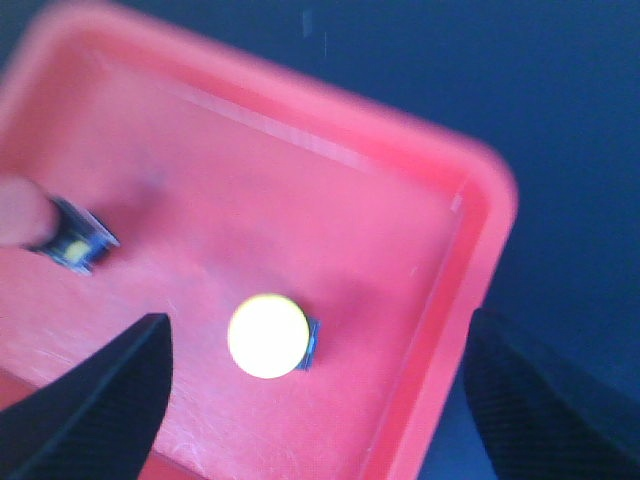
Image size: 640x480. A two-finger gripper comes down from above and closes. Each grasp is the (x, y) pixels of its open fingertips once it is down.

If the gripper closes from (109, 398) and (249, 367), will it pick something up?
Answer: No

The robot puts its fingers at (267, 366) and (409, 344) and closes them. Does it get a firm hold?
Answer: No

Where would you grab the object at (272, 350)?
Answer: [[268, 396], [284, 281]]

